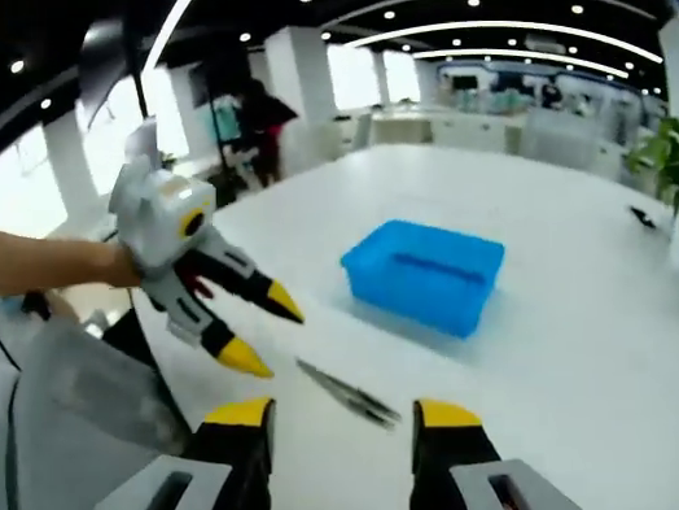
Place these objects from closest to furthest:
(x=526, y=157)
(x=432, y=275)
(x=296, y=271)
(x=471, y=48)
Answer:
1. (x=432, y=275)
2. (x=296, y=271)
3. (x=526, y=157)
4. (x=471, y=48)

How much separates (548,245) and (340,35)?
17.862ft

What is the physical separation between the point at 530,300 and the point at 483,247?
91 mm

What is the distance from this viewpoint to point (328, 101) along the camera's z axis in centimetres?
379.7

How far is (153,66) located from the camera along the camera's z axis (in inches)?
106.38

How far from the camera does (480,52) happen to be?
399.2 centimetres

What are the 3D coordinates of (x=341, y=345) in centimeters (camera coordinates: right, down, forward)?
(0.2, 9.6, 27.9)

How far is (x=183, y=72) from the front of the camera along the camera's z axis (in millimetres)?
3078

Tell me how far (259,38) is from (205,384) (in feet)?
15.69

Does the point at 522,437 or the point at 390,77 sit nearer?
the point at 522,437

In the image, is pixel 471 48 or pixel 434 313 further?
pixel 471 48

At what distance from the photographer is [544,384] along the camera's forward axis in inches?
7.17

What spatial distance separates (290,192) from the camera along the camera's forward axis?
77.5 centimetres

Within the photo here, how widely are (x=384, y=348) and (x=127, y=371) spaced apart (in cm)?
30.0

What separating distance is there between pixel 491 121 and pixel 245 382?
8.900ft

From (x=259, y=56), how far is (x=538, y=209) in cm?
491.2

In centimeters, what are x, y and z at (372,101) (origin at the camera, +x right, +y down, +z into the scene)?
(67.9, -318.6, 506.4)

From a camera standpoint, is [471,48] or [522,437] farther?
[471,48]

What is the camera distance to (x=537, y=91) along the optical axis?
334.6cm

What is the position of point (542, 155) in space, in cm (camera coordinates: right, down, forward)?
(109.7, -55.6, 112.4)

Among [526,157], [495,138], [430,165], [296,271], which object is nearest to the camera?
[296,271]

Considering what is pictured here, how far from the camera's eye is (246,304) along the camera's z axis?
0.36 meters

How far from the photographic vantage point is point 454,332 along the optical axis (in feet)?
0.85
